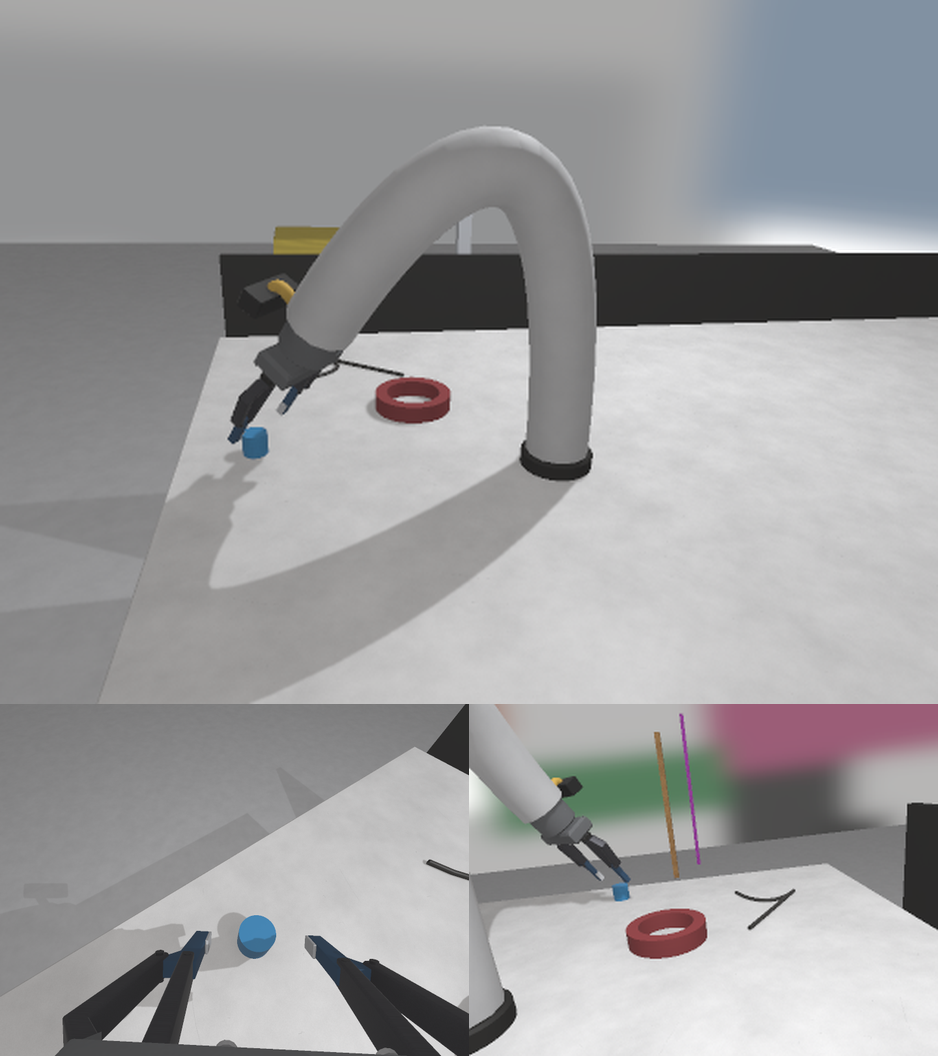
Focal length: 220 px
What's farther from the viewpoint: the surface at <401, 795> or the cylinder at <256, 936>? The surface at <401, 795> is farther.
Let me know the depth of the surface at <372, 957>. No need to be exact. The surface at <372, 957> sits about 20 cm away.
How far back from the lens is the surface at <211, 826>? No need to be exact. Maybe 119 cm.
Range to the surface at <283, 988>? No need to be exact. Somewhere near 19 cm.
How far off is the surface at <103, 823> from whoever took this picture? No need to be exact. It's 117 cm away.
How far back from the lens is the surface at <265, 778>? No need to be exact. The camera is 140 cm from the surface at <265, 778>.
